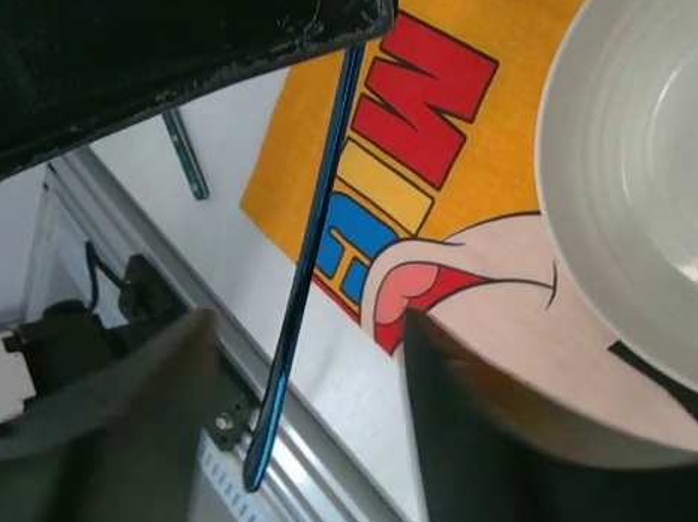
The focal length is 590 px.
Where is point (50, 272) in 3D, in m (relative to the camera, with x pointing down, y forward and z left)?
(0.015, 0.707, 0.369)

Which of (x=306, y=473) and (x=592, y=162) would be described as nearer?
(x=592, y=162)

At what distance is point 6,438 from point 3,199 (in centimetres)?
69.7

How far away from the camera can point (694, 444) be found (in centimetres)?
26.3

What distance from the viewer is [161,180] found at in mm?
515

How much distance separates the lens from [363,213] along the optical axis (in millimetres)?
367

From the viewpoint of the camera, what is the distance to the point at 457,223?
12.77 inches

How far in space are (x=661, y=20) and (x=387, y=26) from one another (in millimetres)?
193

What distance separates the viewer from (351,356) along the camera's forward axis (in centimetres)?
39.5

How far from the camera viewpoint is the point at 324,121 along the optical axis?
37.5cm

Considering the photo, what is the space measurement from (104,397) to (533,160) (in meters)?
0.249

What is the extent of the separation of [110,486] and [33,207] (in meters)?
0.715

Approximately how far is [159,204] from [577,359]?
378 mm

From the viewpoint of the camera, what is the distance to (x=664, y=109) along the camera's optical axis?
24.5cm

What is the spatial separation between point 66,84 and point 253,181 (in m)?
0.349

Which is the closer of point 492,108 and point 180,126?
point 492,108

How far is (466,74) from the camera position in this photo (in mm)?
306

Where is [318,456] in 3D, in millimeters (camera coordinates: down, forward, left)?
(142, 429, 23)

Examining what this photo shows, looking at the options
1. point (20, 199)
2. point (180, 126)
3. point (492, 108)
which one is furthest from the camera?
point (20, 199)

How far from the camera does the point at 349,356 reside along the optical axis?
1.295ft

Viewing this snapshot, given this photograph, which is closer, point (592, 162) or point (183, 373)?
point (183, 373)

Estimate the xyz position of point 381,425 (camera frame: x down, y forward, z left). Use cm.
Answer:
(10.6, 38.6, -2.1)

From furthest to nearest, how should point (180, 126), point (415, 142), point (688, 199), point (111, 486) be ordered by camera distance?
point (180, 126), point (415, 142), point (688, 199), point (111, 486)
